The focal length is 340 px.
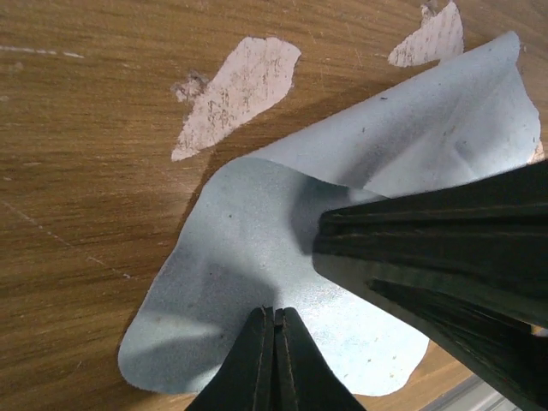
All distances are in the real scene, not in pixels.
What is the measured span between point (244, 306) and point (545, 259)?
6.6 cm

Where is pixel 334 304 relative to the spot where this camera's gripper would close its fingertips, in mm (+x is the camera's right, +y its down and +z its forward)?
(20, -3, 15)

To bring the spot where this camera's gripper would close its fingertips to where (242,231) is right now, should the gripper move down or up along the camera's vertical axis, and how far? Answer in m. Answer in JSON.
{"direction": "up", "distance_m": 0.029}

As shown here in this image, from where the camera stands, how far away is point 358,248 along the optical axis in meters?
0.077

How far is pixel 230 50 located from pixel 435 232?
5.9cm

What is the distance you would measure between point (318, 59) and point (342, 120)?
1.6 cm

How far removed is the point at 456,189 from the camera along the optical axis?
0.072 meters

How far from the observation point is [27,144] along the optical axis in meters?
0.057

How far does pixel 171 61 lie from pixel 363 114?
0.162 feet

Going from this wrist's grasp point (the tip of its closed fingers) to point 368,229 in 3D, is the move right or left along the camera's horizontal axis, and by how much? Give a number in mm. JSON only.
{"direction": "right", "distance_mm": 23}

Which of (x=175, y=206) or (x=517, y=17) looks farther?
(x=517, y=17)

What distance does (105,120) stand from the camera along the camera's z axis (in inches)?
2.42

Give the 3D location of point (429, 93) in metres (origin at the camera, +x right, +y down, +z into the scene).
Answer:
(0.046, -0.034, 0.098)

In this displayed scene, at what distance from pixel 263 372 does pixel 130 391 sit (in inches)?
1.54

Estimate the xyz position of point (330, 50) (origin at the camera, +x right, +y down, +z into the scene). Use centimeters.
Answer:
(1.4, -3.9, 8.2)

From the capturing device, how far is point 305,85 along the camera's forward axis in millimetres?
81

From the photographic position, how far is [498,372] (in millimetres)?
80

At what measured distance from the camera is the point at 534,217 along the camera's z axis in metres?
0.063

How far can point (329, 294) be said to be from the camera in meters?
0.107

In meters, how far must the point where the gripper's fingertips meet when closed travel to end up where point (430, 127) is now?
0.079

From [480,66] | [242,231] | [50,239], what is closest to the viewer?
[50,239]

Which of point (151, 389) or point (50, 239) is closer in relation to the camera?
point (50, 239)

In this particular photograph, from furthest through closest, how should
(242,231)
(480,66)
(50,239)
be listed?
(480,66) > (242,231) > (50,239)

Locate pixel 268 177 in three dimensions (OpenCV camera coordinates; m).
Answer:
(-0.001, -0.008, 0.082)

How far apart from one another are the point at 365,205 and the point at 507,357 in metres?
0.052

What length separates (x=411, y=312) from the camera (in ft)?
0.277
